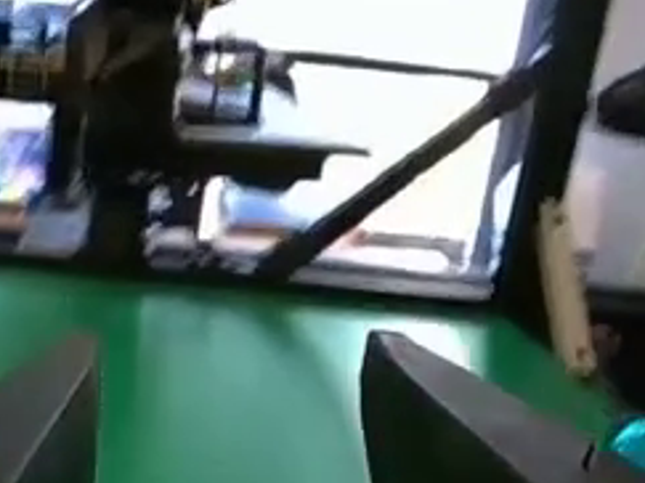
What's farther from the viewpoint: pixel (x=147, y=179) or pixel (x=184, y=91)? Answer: Pixel (x=147, y=179)
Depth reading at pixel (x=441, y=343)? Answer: 75.0 cm
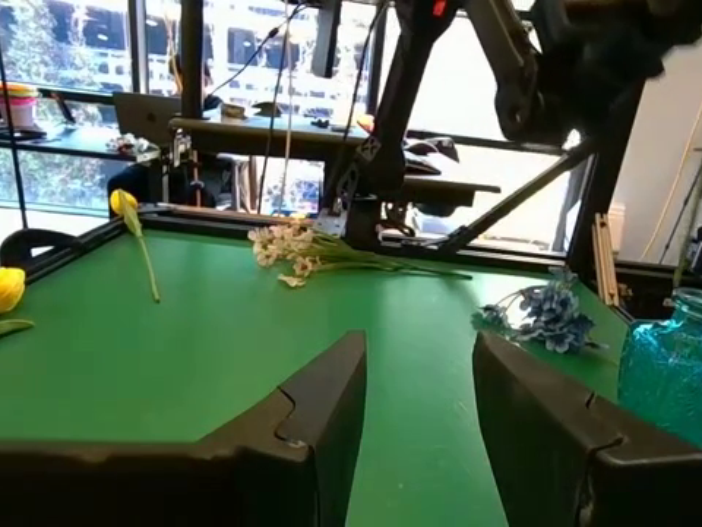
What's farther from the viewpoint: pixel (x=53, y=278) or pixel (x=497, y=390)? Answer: Pixel (x=53, y=278)
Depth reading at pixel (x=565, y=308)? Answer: 55.8 cm
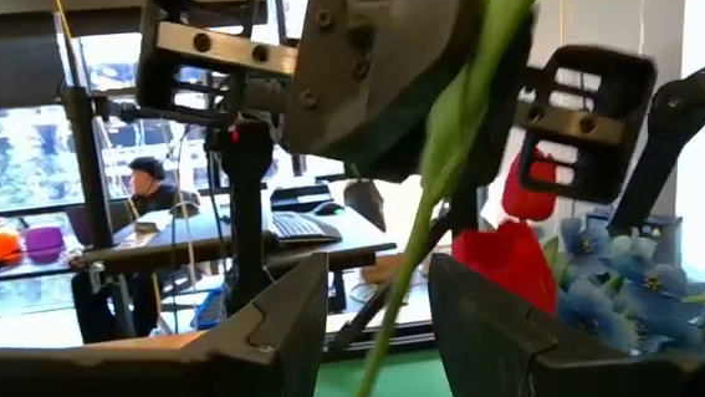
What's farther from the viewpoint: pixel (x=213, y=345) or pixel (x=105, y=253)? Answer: Pixel (x=105, y=253)
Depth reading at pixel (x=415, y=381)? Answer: 60.6 cm
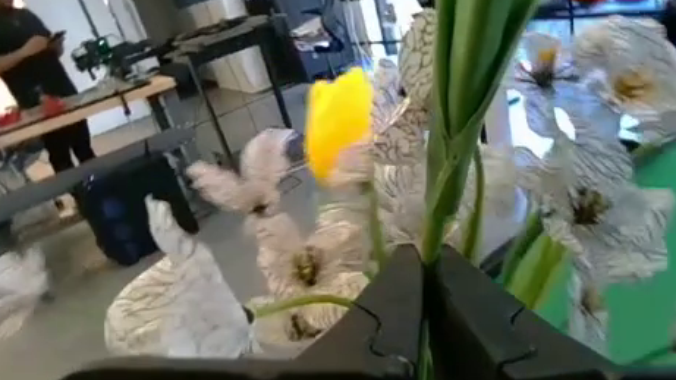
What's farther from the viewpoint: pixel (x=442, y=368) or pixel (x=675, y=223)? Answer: Pixel (x=675, y=223)
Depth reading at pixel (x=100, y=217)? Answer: 270.7 cm
